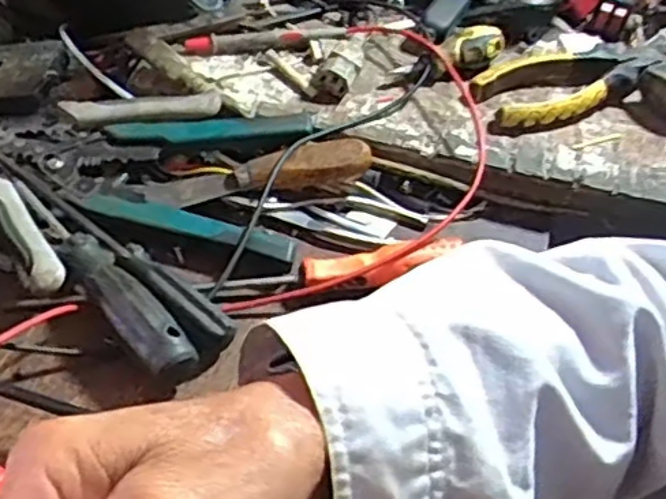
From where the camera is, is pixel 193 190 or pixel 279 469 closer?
pixel 279 469

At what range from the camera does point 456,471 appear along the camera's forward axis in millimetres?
283

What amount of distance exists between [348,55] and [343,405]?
0.323m

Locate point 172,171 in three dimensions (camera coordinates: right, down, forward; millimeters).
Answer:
(-100, -49, 488)

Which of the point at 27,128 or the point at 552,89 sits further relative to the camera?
the point at 552,89

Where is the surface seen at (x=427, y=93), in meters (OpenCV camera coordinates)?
(0.064, -0.105, 0.529)

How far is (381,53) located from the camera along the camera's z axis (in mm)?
565

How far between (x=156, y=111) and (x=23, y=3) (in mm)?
169

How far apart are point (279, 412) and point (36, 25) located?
0.432 metres

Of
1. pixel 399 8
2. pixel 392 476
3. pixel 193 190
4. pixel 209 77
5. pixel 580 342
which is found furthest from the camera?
pixel 399 8

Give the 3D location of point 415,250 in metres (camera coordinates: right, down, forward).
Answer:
(0.045, 0.000, 0.428)

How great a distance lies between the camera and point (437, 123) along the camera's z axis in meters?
0.514

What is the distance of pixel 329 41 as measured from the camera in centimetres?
54.8

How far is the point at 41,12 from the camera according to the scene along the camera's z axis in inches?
22.47

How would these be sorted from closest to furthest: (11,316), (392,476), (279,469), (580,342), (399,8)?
(279,469) < (392,476) < (580,342) < (11,316) < (399,8)

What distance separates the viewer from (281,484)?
232mm

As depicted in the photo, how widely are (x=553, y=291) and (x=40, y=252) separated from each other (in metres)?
0.253

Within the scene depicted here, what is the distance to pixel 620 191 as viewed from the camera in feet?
1.586

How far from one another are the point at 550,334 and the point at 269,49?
0.308 m

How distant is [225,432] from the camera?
237mm

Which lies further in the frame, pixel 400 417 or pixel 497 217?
pixel 497 217

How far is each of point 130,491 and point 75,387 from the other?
0.172 meters

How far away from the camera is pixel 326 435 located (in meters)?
0.254
